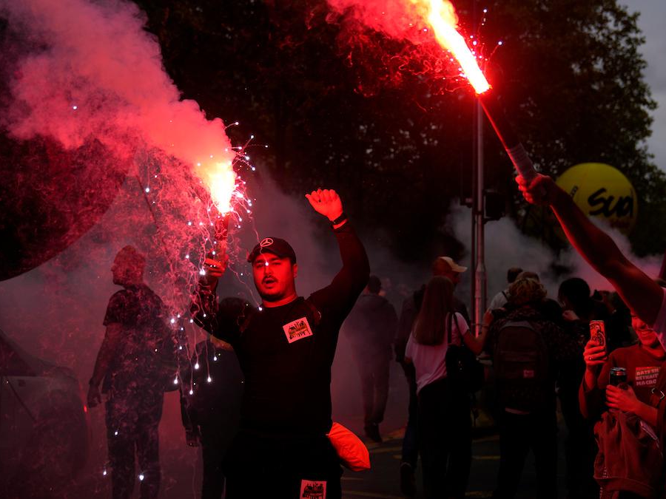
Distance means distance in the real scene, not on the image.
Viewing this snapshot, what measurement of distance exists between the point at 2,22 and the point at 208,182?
203 cm

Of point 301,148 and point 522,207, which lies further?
point 522,207

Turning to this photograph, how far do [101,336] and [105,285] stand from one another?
637 mm

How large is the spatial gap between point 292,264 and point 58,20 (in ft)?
10.2

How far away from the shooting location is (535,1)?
25.1 m

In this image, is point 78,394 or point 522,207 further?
point 522,207

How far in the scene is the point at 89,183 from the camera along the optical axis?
6.60m

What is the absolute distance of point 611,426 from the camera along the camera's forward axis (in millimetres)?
4032

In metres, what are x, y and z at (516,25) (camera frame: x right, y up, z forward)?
(4.97, 6.05, 22.22)

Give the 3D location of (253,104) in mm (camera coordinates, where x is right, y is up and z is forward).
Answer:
(-1252, 2286, 13097)

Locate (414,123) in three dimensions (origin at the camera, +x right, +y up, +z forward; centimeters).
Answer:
(189, 291, 1912)

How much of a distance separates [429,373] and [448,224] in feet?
62.3

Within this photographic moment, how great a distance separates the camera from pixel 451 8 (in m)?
3.38

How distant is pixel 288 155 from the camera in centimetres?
1565

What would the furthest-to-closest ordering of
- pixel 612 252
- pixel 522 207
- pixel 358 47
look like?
pixel 522 207 → pixel 358 47 → pixel 612 252

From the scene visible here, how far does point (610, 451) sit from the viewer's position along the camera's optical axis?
13.0 ft

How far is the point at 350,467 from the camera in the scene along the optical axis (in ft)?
12.7

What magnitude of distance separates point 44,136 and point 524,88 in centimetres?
2018

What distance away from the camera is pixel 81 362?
954 centimetres

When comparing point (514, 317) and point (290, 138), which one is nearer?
point (514, 317)

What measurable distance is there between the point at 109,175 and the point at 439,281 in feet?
9.23

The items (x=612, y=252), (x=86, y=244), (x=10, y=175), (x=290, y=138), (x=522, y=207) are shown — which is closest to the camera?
(x=612, y=252)

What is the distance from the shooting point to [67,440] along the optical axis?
6533 mm
